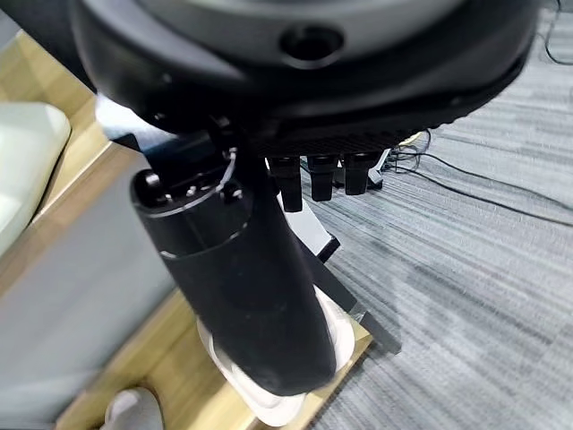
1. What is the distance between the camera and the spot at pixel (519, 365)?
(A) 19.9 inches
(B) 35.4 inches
A
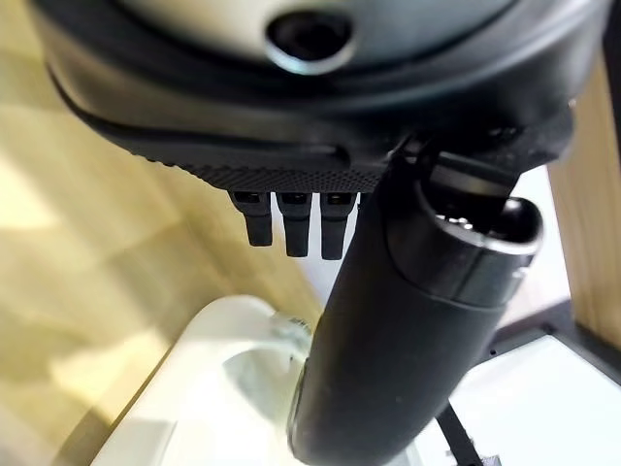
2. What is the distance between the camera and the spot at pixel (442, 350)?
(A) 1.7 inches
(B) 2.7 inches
B
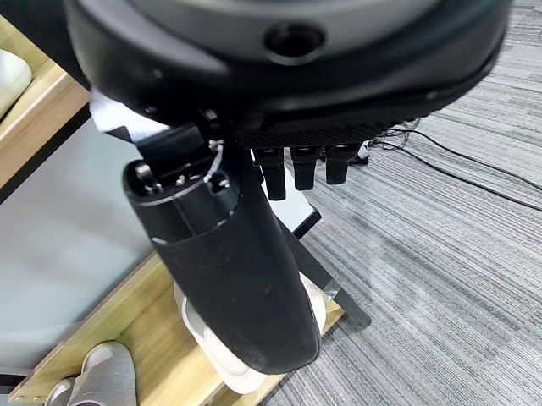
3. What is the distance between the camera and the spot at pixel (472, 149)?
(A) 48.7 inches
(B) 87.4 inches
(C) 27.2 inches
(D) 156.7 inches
C
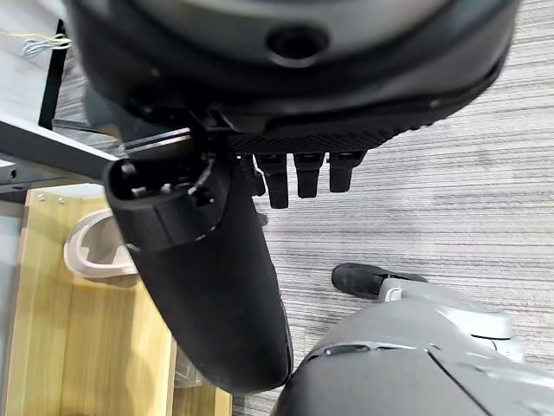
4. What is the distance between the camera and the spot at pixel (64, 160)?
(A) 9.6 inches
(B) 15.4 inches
A
